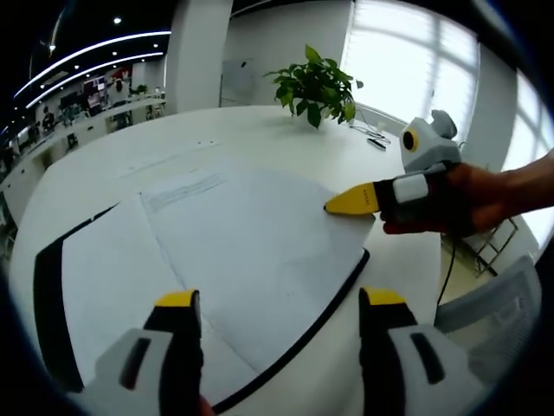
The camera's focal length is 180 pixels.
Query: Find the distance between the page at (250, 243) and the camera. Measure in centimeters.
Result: 20.0 centimeters
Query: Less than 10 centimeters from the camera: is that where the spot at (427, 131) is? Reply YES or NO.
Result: NO
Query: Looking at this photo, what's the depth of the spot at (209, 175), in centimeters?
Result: 30.5 centimeters
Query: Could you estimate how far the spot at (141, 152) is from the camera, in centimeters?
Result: 38.2 centimeters
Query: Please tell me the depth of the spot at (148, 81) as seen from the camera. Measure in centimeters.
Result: 406.9 centimeters
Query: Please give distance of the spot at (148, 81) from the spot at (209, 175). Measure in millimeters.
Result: 7441 millimeters
